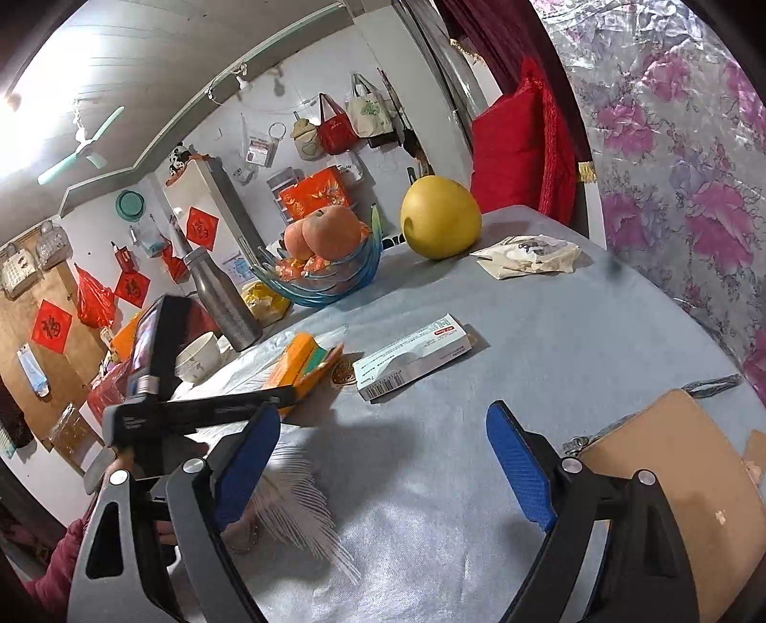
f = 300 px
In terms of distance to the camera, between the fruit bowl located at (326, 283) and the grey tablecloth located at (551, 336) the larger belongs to the fruit bowl.
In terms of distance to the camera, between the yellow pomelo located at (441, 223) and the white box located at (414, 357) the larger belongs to the yellow pomelo.
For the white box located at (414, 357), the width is 4 centimeters.
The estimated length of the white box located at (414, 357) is 10 centimeters.
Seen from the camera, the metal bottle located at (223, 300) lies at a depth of 47 centimeters.
